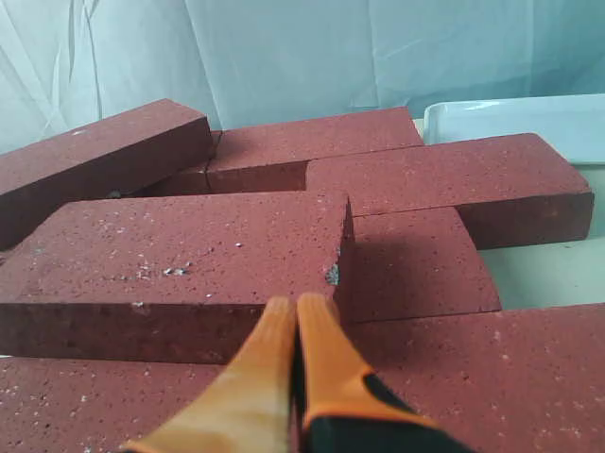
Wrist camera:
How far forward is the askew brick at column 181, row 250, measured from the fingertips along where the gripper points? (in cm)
17.2 centimetres
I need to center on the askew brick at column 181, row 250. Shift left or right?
left
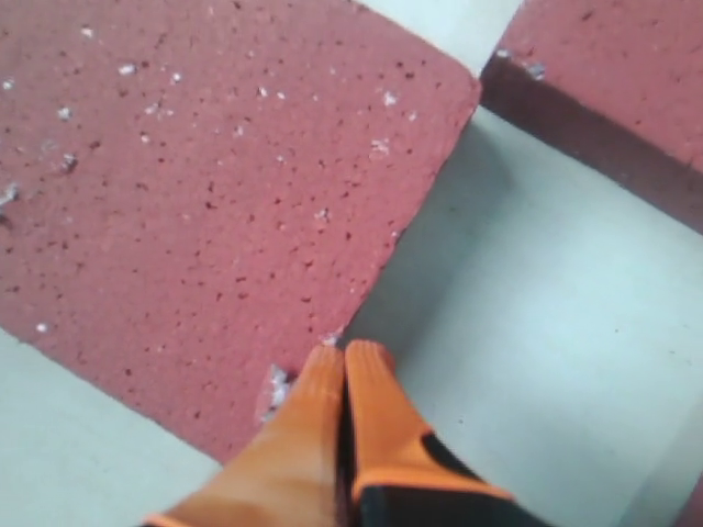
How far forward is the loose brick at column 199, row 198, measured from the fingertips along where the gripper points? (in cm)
3.2 centimetres
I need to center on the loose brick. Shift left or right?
left
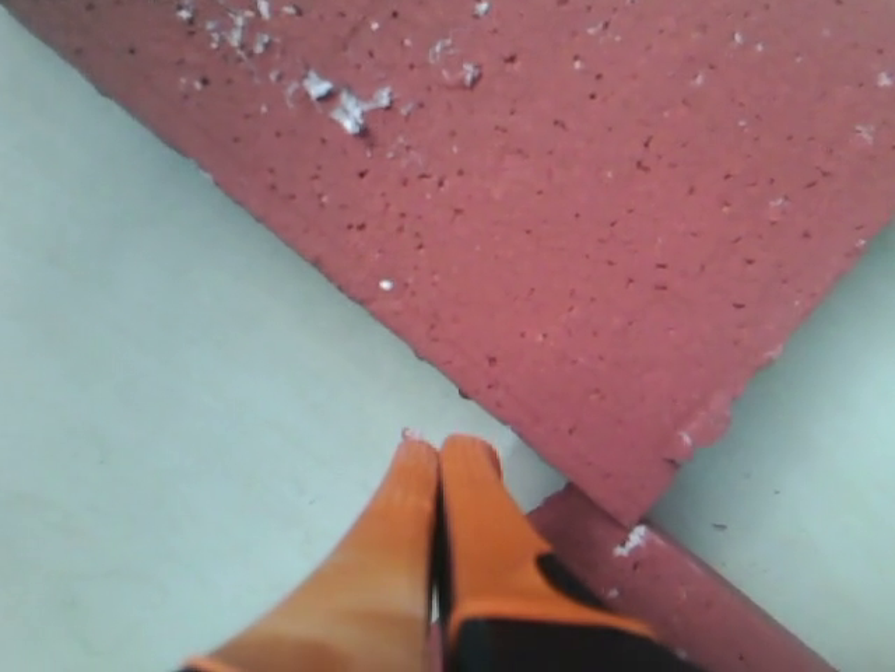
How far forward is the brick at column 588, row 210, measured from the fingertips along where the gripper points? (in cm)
3.3 centimetres
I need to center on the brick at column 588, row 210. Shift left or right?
right
